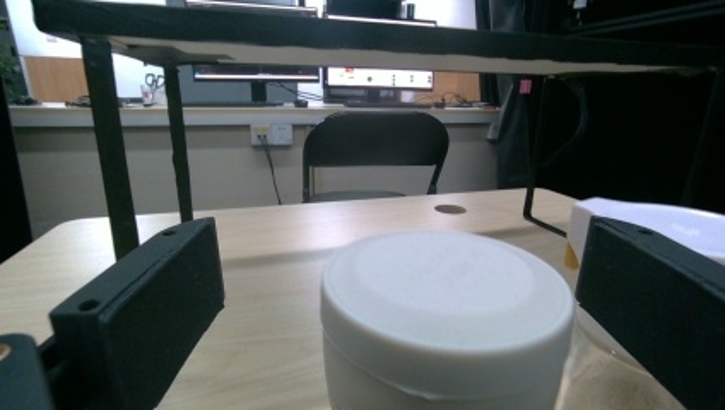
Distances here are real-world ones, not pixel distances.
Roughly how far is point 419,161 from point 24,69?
3.466 metres

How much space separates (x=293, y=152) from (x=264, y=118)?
18.8 centimetres

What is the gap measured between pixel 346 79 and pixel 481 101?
82.3 centimetres

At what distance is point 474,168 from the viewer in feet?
6.400

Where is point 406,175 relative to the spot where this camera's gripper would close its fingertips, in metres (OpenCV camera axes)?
(0.201, -0.155, 1.686)

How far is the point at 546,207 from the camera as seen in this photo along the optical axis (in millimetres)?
648

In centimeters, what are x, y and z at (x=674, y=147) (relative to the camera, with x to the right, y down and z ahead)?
(103.1, -19.2, 121.9)

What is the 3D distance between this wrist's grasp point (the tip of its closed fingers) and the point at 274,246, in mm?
391

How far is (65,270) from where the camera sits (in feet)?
1.355

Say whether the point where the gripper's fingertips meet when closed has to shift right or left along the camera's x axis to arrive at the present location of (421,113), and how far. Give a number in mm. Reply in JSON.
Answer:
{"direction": "right", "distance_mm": 157}

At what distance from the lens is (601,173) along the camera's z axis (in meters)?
1.467

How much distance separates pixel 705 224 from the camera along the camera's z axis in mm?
144

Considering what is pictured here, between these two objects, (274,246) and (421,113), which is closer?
(274,246)

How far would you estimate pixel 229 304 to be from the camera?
0.355 m

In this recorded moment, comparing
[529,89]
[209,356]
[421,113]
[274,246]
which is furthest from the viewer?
[529,89]

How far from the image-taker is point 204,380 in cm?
26.2

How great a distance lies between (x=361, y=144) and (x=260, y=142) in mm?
649

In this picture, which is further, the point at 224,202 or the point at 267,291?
the point at 224,202

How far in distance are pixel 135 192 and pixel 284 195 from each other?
1.916 ft

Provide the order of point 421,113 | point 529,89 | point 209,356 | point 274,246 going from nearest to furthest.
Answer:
point 209,356 < point 274,246 < point 421,113 < point 529,89

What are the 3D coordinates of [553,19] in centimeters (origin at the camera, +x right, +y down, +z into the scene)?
(74.4, -72.7, 144.2)

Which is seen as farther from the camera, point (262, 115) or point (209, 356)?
point (262, 115)

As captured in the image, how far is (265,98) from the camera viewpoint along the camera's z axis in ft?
6.305

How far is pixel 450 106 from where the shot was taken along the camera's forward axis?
77.42 inches

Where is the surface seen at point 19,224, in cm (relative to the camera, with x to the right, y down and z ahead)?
(-102.9, 5.7, 111.0)

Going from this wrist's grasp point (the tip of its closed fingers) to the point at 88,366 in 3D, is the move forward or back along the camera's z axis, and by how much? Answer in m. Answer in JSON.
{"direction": "back", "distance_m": 0.059}

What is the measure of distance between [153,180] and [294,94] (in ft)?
2.748
